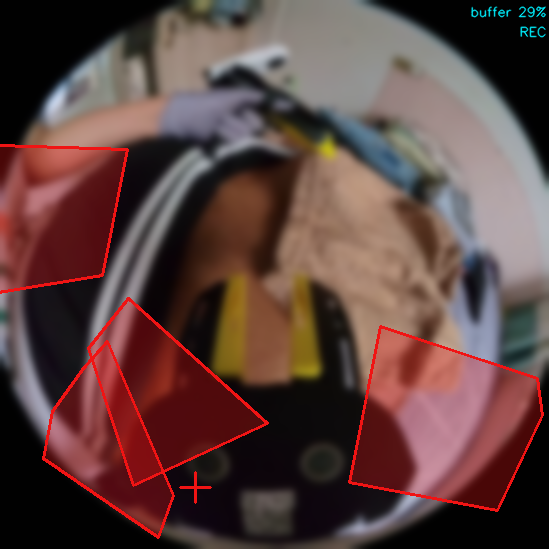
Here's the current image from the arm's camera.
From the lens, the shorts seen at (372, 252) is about 25.9 centimetres away.
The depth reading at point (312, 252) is 24.3 centimetres.
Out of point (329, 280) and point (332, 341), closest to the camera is point (332, 341).
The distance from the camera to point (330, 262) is 24.5 centimetres.
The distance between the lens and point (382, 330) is 23.4 centimetres.
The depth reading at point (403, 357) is 22.2 centimetres.
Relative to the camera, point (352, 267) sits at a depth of 25.4 centimetres.
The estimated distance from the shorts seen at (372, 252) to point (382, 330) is 13.9 centimetres.
